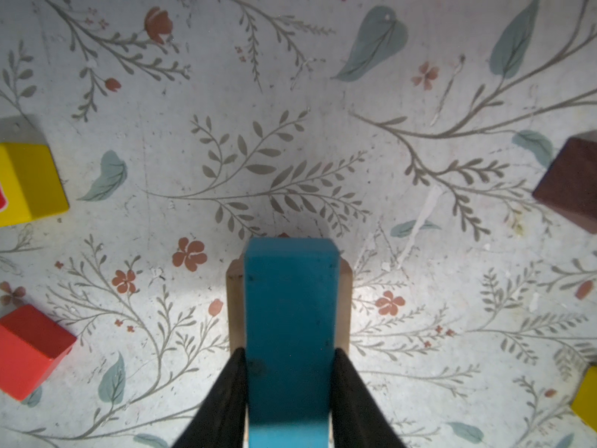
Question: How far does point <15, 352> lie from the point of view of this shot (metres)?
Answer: 0.114 metres

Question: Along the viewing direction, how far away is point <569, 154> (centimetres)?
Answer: 11.8 centimetres

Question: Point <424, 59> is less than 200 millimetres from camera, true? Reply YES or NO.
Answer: YES

